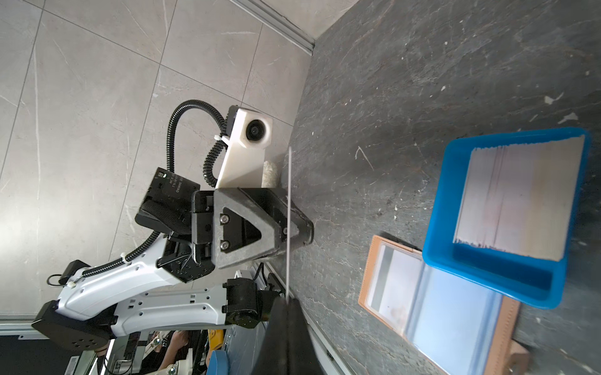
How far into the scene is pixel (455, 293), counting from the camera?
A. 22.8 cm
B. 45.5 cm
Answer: A.
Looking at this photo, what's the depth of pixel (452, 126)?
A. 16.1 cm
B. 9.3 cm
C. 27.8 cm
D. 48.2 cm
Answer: C.
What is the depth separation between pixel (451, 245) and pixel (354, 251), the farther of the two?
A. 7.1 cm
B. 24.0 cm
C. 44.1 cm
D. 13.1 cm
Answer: D.
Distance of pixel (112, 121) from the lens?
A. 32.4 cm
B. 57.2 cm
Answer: B.
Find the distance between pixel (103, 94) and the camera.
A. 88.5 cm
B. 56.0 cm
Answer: B.
